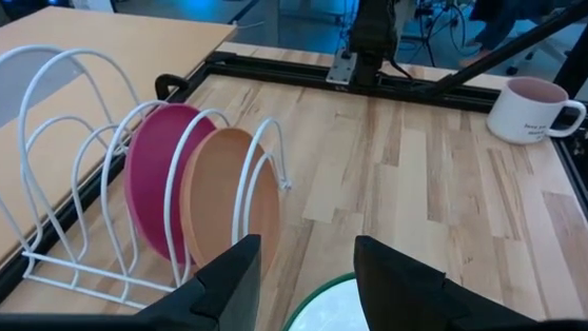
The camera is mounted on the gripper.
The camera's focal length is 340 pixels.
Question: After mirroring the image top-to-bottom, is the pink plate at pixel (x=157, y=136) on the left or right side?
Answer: left

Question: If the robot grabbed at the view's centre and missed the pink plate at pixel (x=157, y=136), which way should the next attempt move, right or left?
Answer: left

